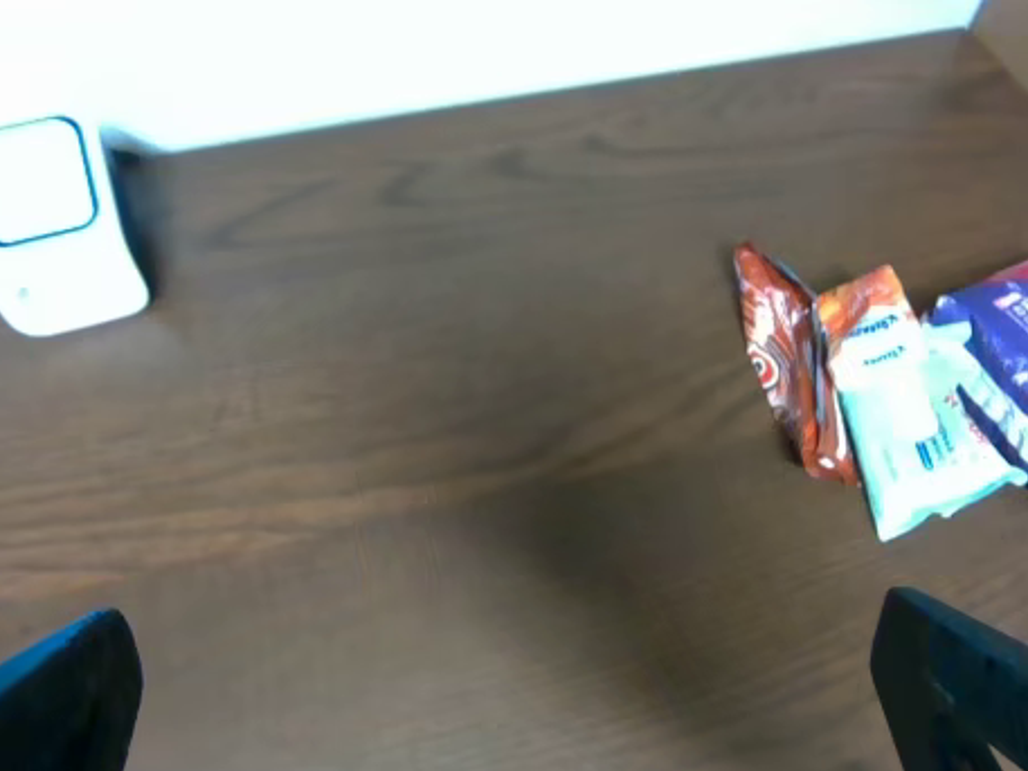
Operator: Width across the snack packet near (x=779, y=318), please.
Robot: 1.5 inches.
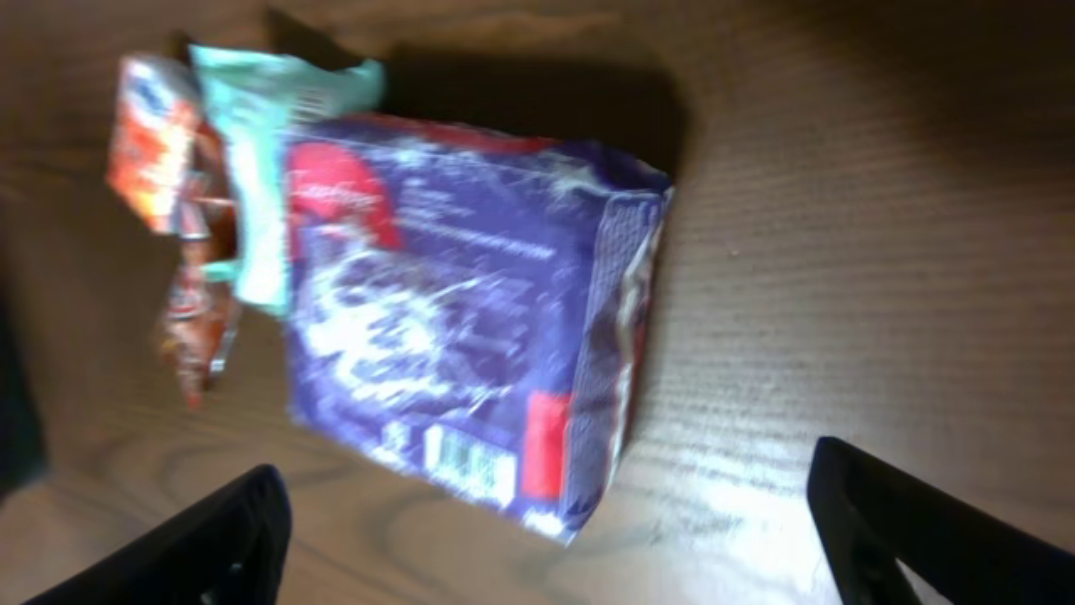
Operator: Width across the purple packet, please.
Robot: 4.6 inches.
